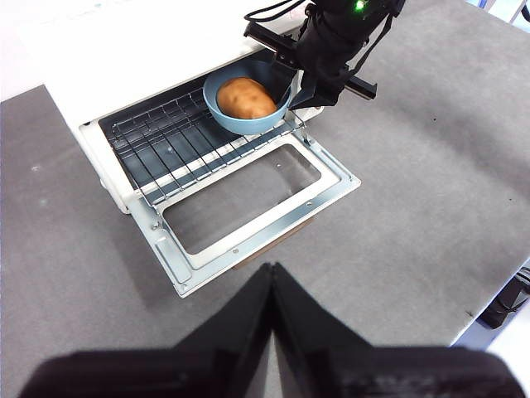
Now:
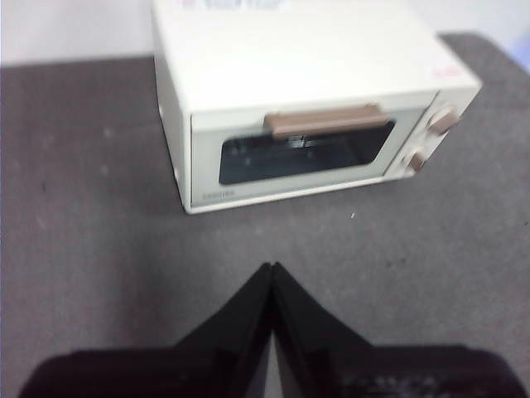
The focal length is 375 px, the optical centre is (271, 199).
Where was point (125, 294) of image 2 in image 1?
[95, 300]
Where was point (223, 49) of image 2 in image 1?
[93, 60]
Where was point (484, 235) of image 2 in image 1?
[397, 142]
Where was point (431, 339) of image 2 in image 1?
[368, 244]
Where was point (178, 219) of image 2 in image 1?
[123, 221]
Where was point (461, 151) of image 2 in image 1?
[364, 73]
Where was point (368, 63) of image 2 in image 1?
[229, 27]
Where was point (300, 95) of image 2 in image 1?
[172, 78]
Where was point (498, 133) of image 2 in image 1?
[394, 45]
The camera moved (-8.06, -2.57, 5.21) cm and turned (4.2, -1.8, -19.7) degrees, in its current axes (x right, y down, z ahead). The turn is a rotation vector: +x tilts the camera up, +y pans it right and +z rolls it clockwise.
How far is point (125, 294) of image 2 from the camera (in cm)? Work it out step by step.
In image 1: (95, 300)
Lens distortion: small
With the camera's turn undone = (95, 300) rotated by (-4.2, 1.8, 19.7) degrees = (78, 264)
Disparity in x = 78 − 125 = -47 px
Pixels from centre = 78 − 271 = -193 px
Depth = (focal length × move right − pixels from centre × move ahead) ÷ disparity = (375 × (-8.06) − (-193) × 5.21) ÷ (-47) = (-3022.5 − (-1005.53)) ÷ (-47) = -2016.97 ÷ (-47) = 42.9 cm
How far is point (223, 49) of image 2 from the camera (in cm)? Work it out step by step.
In image 1: (93, 60)
Lens distortion: small
With the camera's turn undone = (93, 60) rotated by (-4.2, 1.8, 19.7) degrees = (162, 44)
Disparity in x = 162 − 223 = -61 px
Pixels from centre = 162 − 271 = -109 px
Depth = (focal length × move right − pixels from centre × move ahead) ÷ disparity = (375 × (-8.06) − (-109) × 5.21) ÷ (-61) = (-3022.5 − (-567.89)) ÷ (-61) = -2454.61 ÷ (-61) = 40.2 cm
